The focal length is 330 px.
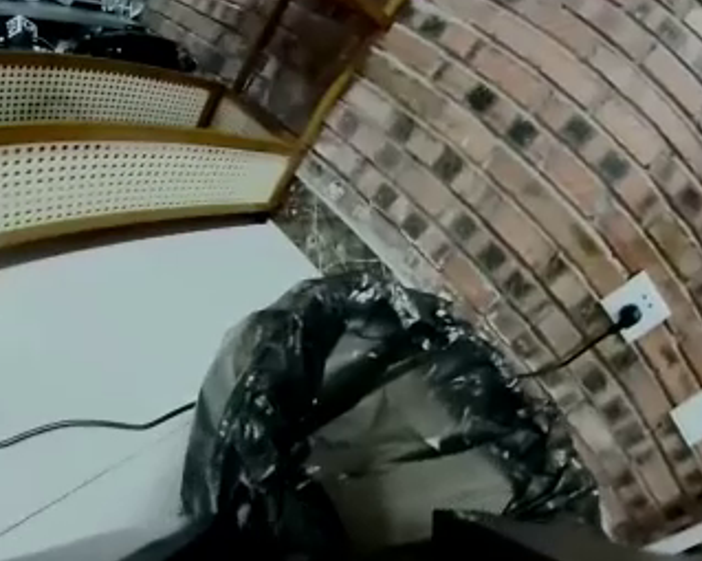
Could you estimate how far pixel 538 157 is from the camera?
0.511 meters

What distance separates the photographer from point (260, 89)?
2.413 ft

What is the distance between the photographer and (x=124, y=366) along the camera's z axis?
1.063 ft

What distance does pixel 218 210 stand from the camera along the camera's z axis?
0.577 m

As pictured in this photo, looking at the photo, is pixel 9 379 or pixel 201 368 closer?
pixel 9 379

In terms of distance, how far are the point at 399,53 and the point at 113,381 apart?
0.691m

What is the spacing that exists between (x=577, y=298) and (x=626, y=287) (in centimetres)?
8.0

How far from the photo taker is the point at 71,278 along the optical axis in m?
0.358

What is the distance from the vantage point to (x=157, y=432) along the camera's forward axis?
0.294 metres

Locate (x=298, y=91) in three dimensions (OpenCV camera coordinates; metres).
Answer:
(-0.105, -0.410, 0.691)

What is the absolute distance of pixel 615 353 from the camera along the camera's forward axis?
48.6cm

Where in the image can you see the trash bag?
(368, 383)

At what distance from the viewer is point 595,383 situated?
0.508m

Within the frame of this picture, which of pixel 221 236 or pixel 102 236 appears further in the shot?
pixel 221 236

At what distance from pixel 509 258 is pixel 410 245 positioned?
181mm

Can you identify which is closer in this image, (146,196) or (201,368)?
(201,368)

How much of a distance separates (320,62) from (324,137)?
158 millimetres

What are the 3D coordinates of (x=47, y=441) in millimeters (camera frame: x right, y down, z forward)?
(-291, 139, 217)
